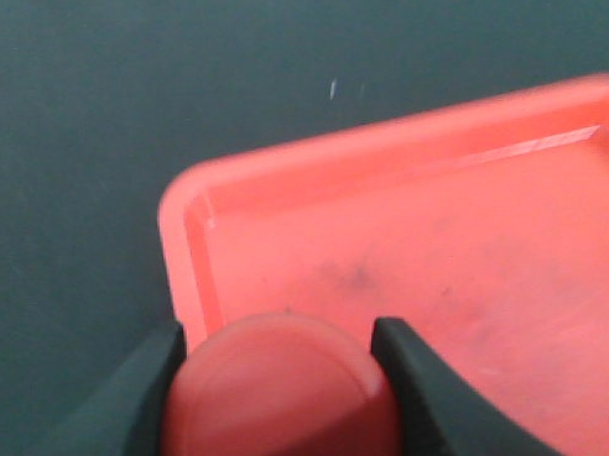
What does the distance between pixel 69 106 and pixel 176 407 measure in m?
0.401

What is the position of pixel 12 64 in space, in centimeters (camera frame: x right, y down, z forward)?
(-22.7, -12.8, 46.8)

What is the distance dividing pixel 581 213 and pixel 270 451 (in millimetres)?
361

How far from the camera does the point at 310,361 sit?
4.03 inches

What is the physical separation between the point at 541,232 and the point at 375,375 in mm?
324

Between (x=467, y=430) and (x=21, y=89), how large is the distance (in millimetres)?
462

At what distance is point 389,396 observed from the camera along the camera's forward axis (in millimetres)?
102

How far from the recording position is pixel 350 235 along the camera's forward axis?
39.3 cm

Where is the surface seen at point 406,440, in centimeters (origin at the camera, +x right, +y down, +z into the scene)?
(1.6, 3.3, 9.8)

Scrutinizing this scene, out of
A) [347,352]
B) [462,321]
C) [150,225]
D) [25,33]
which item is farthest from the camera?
[25,33]

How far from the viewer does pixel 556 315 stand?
0.369m

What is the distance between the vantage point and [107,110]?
0.447 m

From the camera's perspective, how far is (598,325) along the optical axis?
367 millimetres

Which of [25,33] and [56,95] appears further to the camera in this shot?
[25,33]

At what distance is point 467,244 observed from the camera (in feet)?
1.284

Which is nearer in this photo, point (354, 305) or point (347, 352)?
point (347, 352)

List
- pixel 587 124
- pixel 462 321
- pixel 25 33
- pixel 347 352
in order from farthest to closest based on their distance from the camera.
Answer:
1. pixel 25 33
2. pixel 587 124
3. pixel 462 321
4. pixel 347 352

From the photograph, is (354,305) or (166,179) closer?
(354,305)

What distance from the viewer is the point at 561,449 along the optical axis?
0.334 meters

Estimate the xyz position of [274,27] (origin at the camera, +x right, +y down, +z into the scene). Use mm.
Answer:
(-24, -161, 486)

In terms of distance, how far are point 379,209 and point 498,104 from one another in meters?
0.105

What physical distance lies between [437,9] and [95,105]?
0.920ft

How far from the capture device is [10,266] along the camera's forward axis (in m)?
0.388
